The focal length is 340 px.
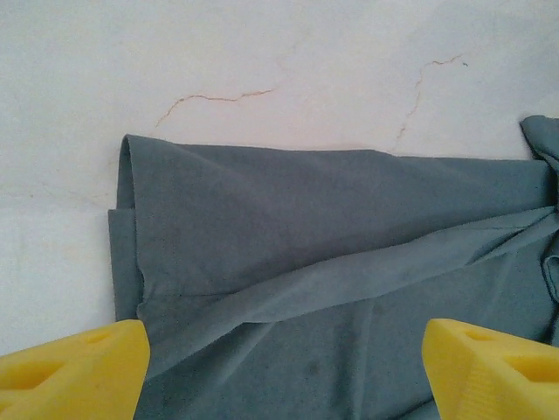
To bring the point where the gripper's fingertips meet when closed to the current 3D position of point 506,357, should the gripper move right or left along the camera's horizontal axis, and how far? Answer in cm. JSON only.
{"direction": "right", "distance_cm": 4.5}

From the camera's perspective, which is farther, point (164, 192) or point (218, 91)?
point (218, 91)

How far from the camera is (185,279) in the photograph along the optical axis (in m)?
0.195

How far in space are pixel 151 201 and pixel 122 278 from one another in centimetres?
4.4

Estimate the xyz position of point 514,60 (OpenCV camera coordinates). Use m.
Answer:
(0.270, -0.171, 0.391)

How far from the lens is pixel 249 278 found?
0.683ft

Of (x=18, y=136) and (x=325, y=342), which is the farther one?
(x=325, y=342)

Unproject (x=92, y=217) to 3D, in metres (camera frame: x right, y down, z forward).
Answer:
(-0.105, 0.004, 0.191)

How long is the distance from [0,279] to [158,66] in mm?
153

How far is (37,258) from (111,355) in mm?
134

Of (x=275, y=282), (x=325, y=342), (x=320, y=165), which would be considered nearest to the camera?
(x=275, y=282)

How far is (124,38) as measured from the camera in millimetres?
223

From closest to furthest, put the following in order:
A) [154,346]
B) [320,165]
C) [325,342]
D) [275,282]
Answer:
[154,346], [275,282], [325,342], [320,165]

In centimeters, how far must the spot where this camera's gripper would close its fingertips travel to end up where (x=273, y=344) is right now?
12.3

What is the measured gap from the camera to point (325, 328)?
225mm

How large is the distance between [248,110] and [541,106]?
35.6cm

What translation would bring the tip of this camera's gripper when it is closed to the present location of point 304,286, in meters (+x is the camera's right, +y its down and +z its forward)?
(0.012, 0.009, 0.102)

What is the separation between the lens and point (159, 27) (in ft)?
0.766

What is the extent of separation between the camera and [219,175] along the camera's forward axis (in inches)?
8.30

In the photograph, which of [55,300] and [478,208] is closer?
[55,300]

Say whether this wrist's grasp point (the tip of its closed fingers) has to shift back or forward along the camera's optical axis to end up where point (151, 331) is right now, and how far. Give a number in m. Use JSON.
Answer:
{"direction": "forward", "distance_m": 0.083}

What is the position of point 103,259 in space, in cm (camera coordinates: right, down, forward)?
(-9.7, 2.7, 18.8)

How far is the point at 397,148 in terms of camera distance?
29.1cm

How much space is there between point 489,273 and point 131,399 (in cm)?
30.2

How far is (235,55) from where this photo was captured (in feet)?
0.824

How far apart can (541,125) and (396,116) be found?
189 mm

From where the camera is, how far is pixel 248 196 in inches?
8.46
